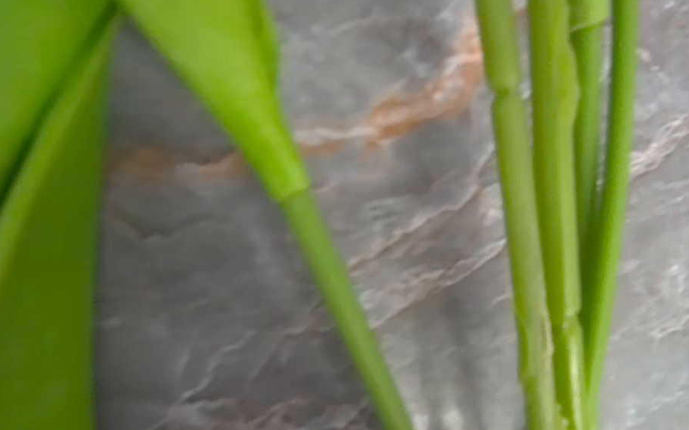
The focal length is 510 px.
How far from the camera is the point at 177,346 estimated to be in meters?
0.083

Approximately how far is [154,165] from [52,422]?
3.6 centimetres

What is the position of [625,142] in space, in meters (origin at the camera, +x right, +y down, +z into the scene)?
(0.056, -0.013, 0.099)

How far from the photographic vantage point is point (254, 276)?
0.282ft

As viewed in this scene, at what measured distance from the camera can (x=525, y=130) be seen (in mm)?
94

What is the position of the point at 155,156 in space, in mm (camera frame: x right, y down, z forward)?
(-27, -7, 82)

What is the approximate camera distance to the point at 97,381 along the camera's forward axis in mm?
81

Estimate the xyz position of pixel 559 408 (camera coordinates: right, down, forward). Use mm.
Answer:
(43, 36, 94)

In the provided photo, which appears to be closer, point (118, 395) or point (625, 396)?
point (118, 395)

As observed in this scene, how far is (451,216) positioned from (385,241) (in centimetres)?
1.3

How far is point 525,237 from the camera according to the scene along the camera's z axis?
93mm

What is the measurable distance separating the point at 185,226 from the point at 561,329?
0.227ft

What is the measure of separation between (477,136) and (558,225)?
0.021m

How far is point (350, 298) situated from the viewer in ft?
0.280

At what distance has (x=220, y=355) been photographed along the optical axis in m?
0.085

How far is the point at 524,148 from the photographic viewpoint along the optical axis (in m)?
0.093

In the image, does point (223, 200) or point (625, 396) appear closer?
point (223, 200)

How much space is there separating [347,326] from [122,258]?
35 mm

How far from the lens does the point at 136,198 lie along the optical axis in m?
0.082
